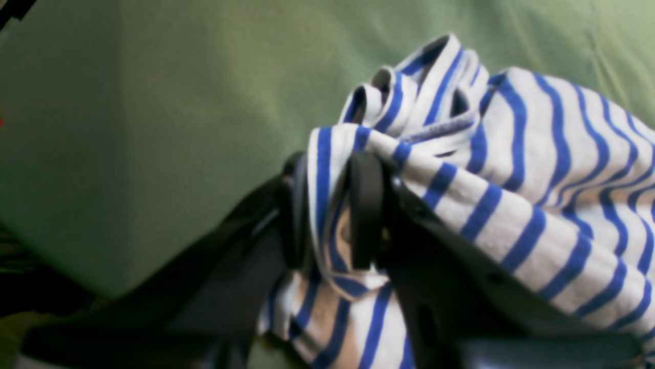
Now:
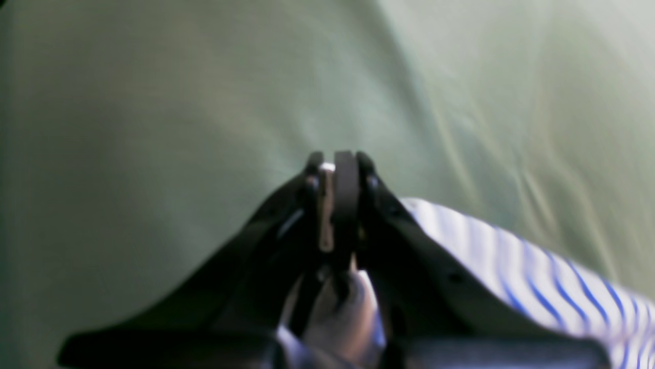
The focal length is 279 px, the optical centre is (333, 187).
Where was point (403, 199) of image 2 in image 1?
[474, 77]
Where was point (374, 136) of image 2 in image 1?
[442, 24]
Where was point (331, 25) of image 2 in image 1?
out of view
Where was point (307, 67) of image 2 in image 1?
out of view
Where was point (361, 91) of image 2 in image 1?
out of view
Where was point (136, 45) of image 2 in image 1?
out of view
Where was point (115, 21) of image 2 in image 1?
out of view
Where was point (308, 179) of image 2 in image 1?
on the gripper
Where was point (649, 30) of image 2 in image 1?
out of view
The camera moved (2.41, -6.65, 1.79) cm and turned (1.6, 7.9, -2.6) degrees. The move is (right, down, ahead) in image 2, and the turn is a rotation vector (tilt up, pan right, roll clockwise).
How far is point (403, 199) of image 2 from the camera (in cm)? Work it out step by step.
Match in image 1: (474, 77)
Lens distortion: small
Corrected for the turn = (474, 77) rotated by (-1.6, -7.9, 2.6) degrees = (432, 97)
Disparity in y = 97 - 199 = -102 px
Pixels from centre = 97 - 187 = -90 px
Depth = (focal length * move down - pixels from centre * move ahead) / disparity = (279 * (-6.65) - (-90) * 1.79) / (-102) = (-1855.35 - (-161.1)) / (-102) = -1694.25 / (-102) = 16.6 cm
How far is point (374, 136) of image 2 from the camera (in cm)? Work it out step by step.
Match in image 1: (442, 24)
Lens distortion: small
Corrected for the turn = (442, 24) rotated by (-1.6, -7.9, 2.6) degrees = (405, 45)
Disparity in y = 45 - 136 = -91 px
Pixels from centre = 45 - 187 = -142 px
Depth = (focal length * move down - pixels from centre * move ahead) / disparity = (279 * (-6.65) - (-142) * 1.79) / (-91) = (-1855.35 - (-254.18)) / (-91) = -1601.17 / (-91) = 17.6 cm
